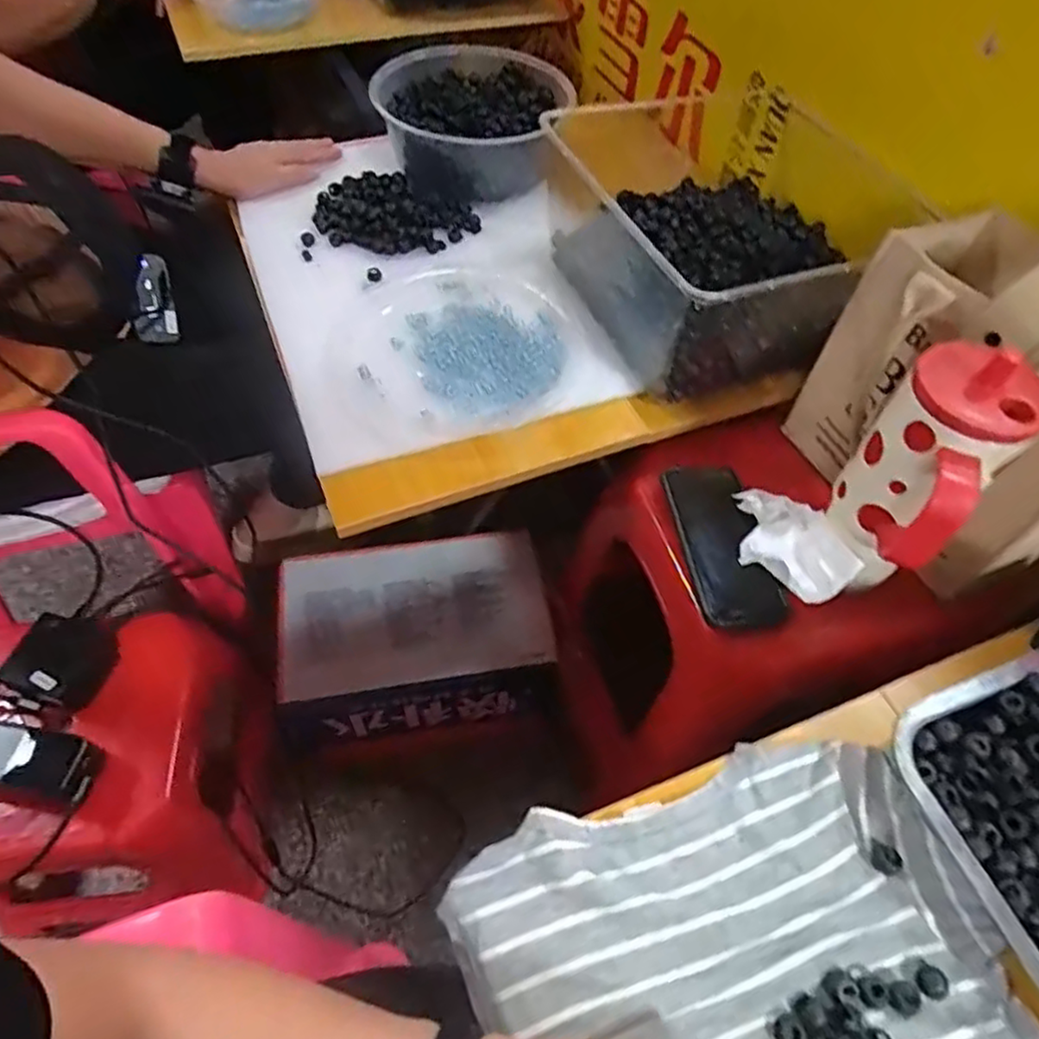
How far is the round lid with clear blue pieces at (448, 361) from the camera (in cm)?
67.7
